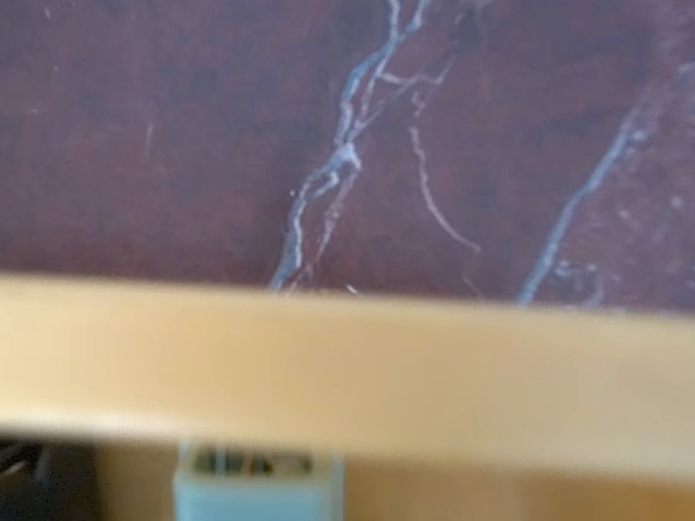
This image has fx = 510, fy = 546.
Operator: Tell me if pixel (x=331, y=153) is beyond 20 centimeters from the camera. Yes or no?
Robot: no
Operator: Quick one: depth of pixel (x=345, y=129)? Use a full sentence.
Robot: Seen from the camera, pixel (x=345, y=129) lies at a depth of 10 centimeters.
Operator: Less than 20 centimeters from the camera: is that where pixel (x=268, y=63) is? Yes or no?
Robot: yes
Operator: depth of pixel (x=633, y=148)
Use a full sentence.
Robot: Pixel (x=633, y=148) lies at roughly 10 centimeters from the camera.
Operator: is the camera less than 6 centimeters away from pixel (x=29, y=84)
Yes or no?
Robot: no
